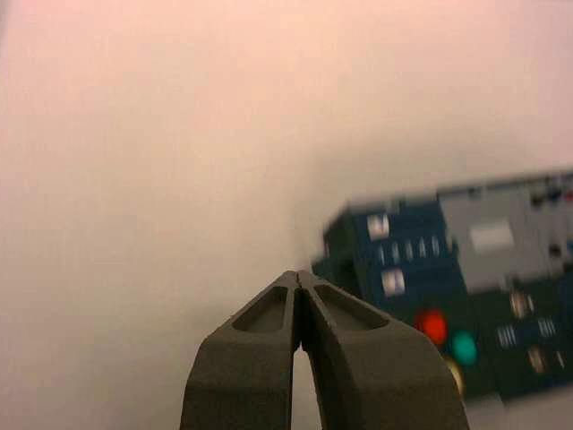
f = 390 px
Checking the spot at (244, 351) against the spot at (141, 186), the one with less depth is the spot at (244, 351).
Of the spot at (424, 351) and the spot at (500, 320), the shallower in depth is the spot at (424, 351).
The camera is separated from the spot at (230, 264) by 44 centimetres.
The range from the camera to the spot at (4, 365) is 38 centimetres.
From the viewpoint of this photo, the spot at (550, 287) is 41 centimetres away.
